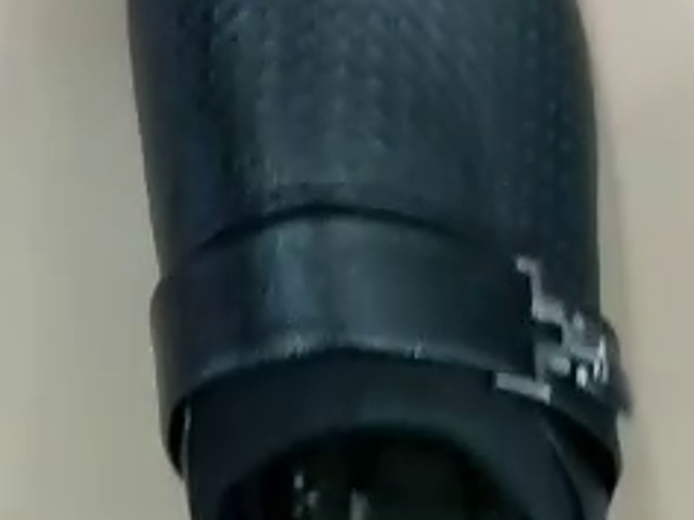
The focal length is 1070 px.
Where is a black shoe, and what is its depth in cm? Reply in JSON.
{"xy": [386, 365], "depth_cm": 15.5}
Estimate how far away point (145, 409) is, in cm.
25.8
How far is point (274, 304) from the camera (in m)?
0.160
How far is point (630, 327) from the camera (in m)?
0.233
